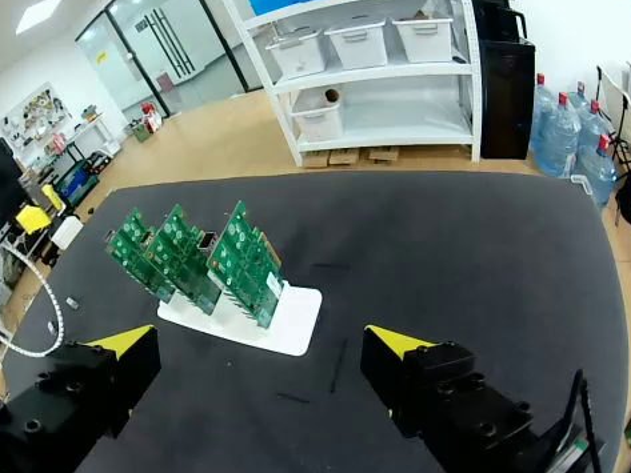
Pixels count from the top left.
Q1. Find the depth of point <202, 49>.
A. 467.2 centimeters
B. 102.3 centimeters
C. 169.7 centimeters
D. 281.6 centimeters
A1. D. 281.6 centimeters

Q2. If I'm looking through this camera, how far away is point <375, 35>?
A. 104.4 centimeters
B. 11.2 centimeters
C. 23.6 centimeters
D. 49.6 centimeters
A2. A. 104.4 centimeters

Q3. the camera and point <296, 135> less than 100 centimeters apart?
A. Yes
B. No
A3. B. No

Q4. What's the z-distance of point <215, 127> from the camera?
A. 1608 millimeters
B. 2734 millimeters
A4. B. 2734 millimeters

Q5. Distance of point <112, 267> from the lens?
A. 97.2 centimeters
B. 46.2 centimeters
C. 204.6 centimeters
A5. B. 46.2 centimeters

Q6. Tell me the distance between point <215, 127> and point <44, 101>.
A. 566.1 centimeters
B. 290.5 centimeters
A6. B. 290.5 centimeters

